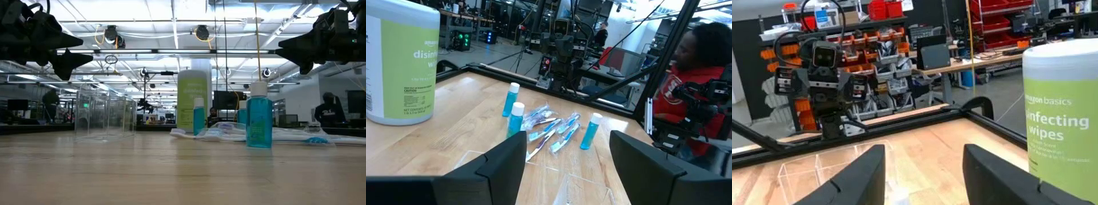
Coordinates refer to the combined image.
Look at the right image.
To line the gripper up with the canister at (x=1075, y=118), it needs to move 18cm to the right.
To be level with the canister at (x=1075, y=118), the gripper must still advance 18cm.
